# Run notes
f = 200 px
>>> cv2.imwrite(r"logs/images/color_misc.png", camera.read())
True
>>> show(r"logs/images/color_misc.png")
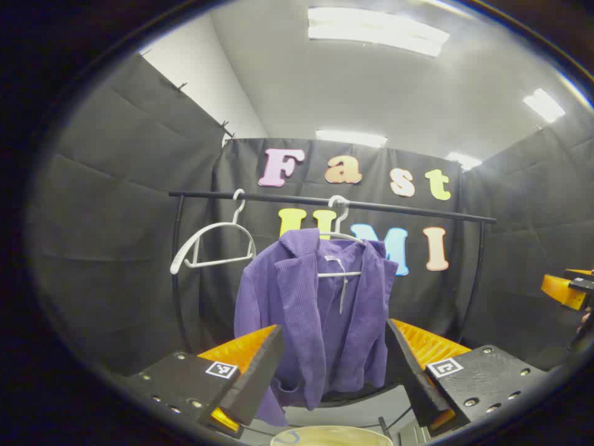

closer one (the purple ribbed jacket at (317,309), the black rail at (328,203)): The purple ribbed jacket
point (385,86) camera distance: 1631 mm
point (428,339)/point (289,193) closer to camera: Point (428,339)
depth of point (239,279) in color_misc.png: 1107 mm
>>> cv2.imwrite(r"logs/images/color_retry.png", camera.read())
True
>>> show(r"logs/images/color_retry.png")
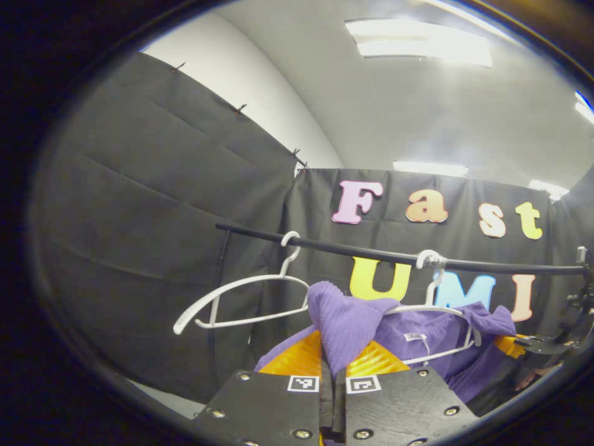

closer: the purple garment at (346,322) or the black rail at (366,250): The purple garment
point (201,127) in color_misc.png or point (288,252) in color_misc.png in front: Point (288,252) in color_misc.png
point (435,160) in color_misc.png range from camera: 1050 mm
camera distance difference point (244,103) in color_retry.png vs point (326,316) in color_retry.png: 1098 mm
